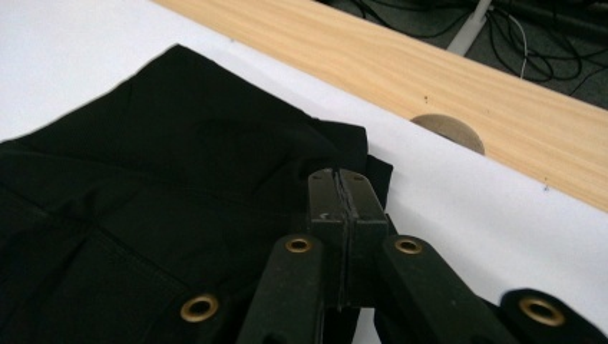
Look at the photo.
Q: Estimate depth: the point at (565, 76). Give it in cm. Round it. Number only.
A: 112
Q: Camera-to-cloth near (178, 178) range? Give it in cm. Round it. Number only.
A: 14
Q: distance camera the point at (185, 82)
Give it in cm. Round it. Number only.
A: 18
Q: What's the camera's distance to the point at (268, 208)? Give it in cm. Round it. Number only.
A: 12
Q: Compute the depth of the point at (221, 129) in camera coordinates. Give it in cm. Round it. Number only.
A: 16
Q: Depth check: which is nearer the camera, the point at (340, 22) or the point at (92, 50)?
A: point at (92, 50)
Q: Check whether the distance from the camera to the point at (101, 65) exceeds 8.7 cm. Return a boolean.
A: True
